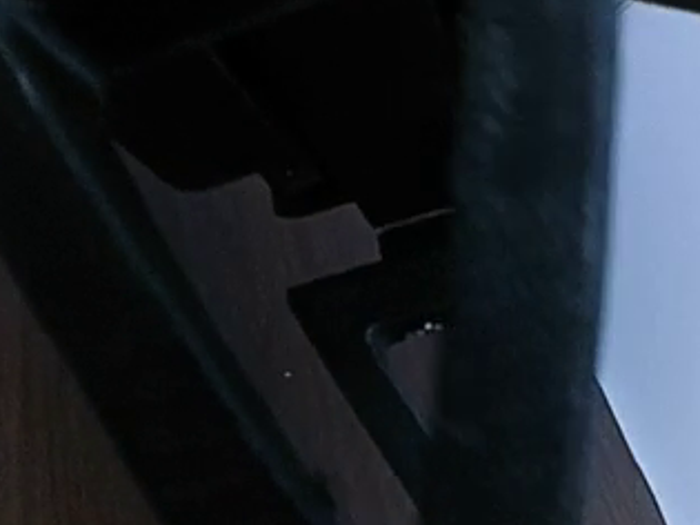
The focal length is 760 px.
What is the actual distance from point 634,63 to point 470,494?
86.5cm

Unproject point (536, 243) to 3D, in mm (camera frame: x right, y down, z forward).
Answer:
(11, -1, 42)

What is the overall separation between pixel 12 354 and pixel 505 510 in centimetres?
33.0

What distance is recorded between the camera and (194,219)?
0.472m

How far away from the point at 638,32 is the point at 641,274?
0.293 m

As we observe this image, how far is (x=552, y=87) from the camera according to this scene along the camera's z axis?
4.2cm

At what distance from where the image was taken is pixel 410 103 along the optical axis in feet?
0.385

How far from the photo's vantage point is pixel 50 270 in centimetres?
4.9

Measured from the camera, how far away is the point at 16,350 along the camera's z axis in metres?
0.331

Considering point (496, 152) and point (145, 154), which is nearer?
point (496, 152)

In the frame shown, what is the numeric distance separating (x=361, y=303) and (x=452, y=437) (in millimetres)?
109

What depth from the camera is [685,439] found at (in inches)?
26.88

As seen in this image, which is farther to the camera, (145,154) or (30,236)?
(145,154)

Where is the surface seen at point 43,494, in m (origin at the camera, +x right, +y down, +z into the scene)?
(-0.133, 0.097, 0.296)

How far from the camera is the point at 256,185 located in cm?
54.0

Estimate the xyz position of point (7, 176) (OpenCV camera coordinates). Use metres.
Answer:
(-0.024, -0.006, 0.049)

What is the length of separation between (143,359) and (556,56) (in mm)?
32

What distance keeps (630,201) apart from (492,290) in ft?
2.624

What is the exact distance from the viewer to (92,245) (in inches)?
1.93

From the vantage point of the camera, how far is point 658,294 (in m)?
0.737
